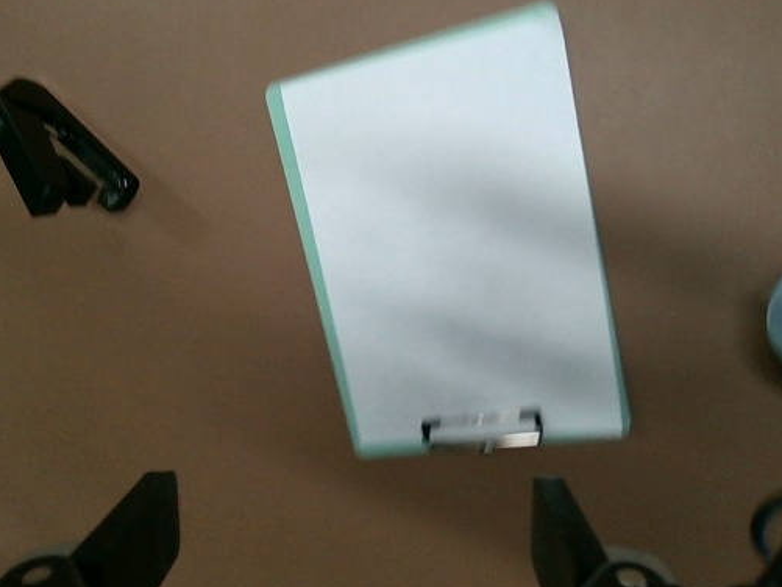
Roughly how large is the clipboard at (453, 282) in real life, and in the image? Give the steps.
Real size ~ 31.2 cm
Opposite edges: (410, 42), (484, 451)
Size in the image = sqrt((484 - 410)**2 + (451 - 42)**2) = 416 px
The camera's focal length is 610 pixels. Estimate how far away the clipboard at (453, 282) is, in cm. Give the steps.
Depth = focal length * real size / size in the image = 610 * 31.2 / 416 = 45.8 cm
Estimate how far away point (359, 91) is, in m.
0.45
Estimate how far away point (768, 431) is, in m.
0.42
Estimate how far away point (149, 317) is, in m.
0.55
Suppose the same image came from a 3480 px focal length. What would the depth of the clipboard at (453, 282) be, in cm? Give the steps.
Depth = focal length * real size / size in the image = 3480 * 31.2 / 416 = 261.0 cm
